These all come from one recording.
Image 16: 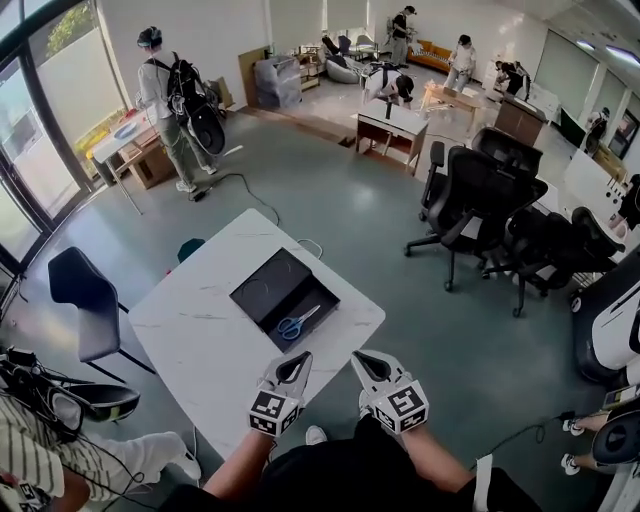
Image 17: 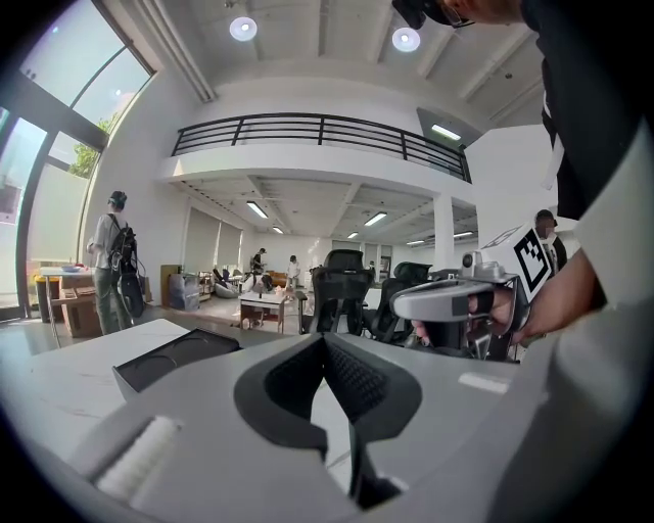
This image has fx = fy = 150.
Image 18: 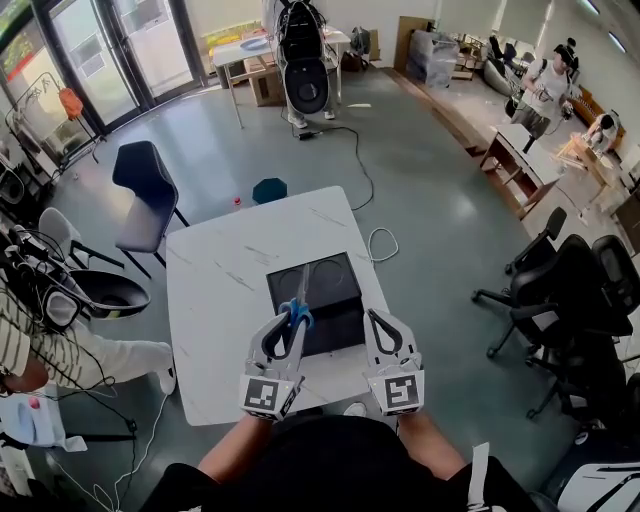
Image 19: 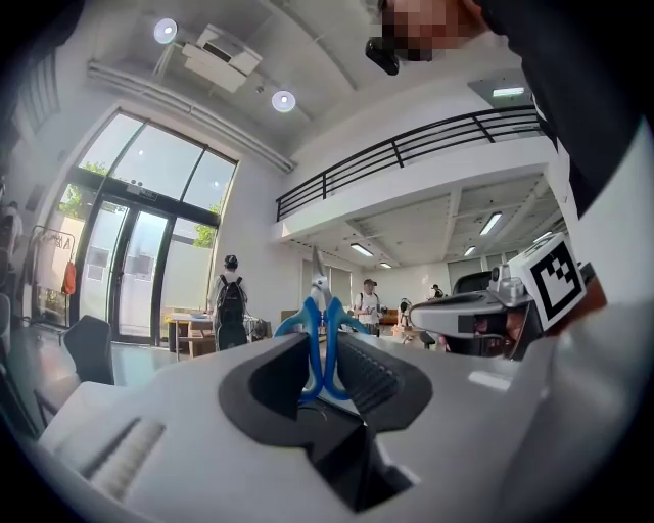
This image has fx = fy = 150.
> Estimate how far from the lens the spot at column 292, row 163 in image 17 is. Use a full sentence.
Looking through the camera, the spot at column 292, row 163 in image 17 is about 2.04 m away.
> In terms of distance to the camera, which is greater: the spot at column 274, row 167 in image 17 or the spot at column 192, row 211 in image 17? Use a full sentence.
Between the spot at column 274, row 167 in image 17 and the spot at column 192, row 211 in image 17, the object deeper in the scene is the spot at column 192, row 211 in image 17.
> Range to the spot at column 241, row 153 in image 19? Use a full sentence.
The distance from the camera to the spot at column 241, row 153 in image 19 is 3.27 m.
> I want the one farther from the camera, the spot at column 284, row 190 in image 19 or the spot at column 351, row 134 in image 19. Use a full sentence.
Depth comparison of the spot at column 284, row 190 in image 19 and the spot at column 351, row 134 in image 19: the farther is the spot at column 284, row 190 in image 19.
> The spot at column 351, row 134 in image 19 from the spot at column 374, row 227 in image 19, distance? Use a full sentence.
In the real scene, the spot at column 351, row 134 in image 19 and the spot at column 374, row 227 in image 19 are separated by 2.22 m, point to point.
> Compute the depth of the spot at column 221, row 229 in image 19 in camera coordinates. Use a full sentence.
The spot at column 221, row 229 in image 19 has a depth from the camera of 2.83 m.
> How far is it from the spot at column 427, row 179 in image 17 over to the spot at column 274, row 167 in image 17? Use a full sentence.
A string stretched from the spot at column 427, row 179 in image 17 to the spot at column 274, row 167 in image 17 would measure 2.47 m.
